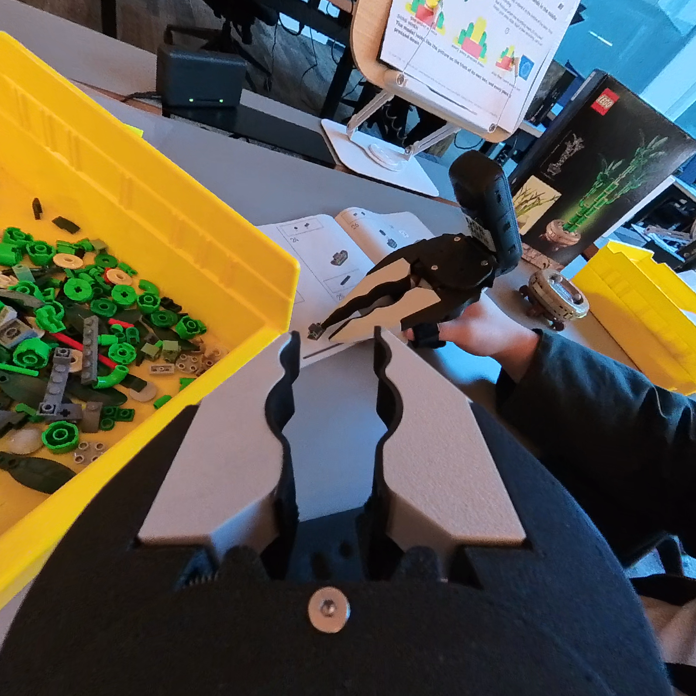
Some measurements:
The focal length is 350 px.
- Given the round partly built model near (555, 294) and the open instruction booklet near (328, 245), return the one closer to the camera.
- The open instruction booklet sits closer.
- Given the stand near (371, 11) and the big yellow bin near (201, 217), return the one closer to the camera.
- The big yellow bin sits closer.
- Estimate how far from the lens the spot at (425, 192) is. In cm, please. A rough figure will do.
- Maybe 69 cm.
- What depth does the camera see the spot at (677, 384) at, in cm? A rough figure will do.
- The camera is 60 cm from the spot at (677, 384).
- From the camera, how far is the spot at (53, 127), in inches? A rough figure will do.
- I'd say 10 in.
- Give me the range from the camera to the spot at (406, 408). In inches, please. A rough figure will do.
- I'd say 4 in.
